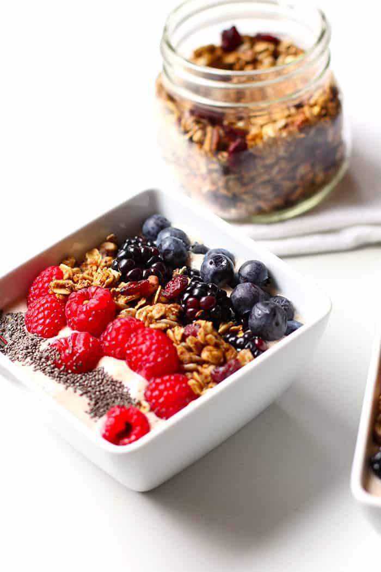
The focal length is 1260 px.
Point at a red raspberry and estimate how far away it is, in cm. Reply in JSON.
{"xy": [151, 353], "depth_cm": 52.8}
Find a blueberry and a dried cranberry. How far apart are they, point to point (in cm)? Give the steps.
Blueberry: pixel (245, 297), depth: about 55.0 cm
Dried cranberry: pixel (140, 287), depth: about 56.0 cm
Offset in the image plane: about 4.7 cm
Depth offset = 56.0 - 55.0 = 1.0 cm
Distance = sqrt(offset in the image plane^2 + depth offset^2) = sqrt(4.7^2 + 1.0^2) = 4.8 cm
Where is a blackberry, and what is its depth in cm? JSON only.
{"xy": [139, 260], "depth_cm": 57.7}
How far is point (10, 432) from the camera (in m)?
0.58
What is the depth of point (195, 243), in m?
0.59
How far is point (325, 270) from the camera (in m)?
0.64
